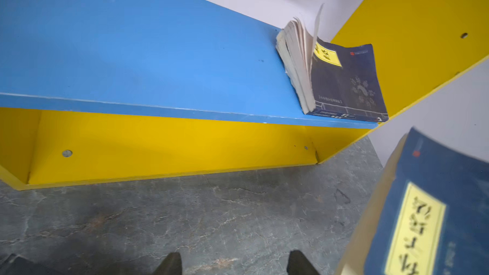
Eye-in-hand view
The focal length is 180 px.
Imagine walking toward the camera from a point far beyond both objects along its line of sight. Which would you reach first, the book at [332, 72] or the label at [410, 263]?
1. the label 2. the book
2.
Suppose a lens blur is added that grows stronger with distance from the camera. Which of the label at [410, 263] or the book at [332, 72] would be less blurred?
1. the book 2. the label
2.
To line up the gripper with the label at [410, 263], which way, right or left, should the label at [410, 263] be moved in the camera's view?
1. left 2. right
1.
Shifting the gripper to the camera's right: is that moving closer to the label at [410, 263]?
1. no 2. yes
2.
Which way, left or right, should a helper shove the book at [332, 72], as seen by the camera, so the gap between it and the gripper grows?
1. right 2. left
1.
